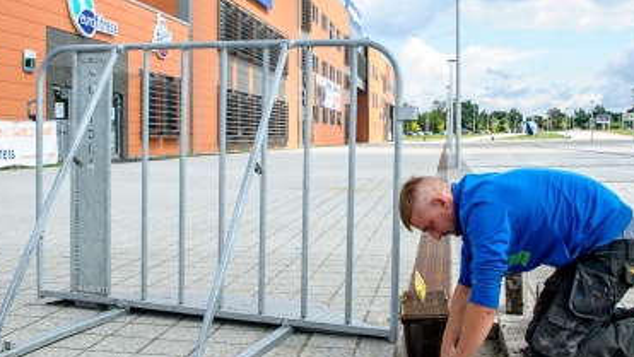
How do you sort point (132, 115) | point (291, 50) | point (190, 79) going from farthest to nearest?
point (132, 115) → point (190, 79) → point (291, 50)

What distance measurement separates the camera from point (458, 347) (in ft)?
9.89

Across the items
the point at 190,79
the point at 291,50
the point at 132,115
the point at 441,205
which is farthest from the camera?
the point at 132,115

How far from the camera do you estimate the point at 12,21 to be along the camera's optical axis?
22137 millimetres

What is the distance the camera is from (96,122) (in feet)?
16.0

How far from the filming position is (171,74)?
6.77 metres

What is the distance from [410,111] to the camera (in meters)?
4.43

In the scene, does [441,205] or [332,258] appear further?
[332,258]

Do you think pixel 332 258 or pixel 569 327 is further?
pixel 332 258

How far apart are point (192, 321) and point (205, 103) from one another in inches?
234

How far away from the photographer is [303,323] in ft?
14.3

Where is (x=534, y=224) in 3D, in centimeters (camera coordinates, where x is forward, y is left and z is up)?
(316, -92, -20)

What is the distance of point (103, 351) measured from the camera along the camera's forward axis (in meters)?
4.01

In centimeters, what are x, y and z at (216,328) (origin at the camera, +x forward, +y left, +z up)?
(449, 60, -90)

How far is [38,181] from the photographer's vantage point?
202 inches

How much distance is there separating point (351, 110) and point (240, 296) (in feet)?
5.17

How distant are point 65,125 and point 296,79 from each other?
5323 millimetres

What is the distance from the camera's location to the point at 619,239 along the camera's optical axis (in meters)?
3.35

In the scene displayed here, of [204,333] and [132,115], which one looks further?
[132,115]

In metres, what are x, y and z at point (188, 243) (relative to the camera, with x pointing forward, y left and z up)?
(7.89, 1.35, -0.68)

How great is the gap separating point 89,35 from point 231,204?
1607 centimetres

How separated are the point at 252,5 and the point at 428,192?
132 ft

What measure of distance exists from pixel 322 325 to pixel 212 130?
26.8 metres
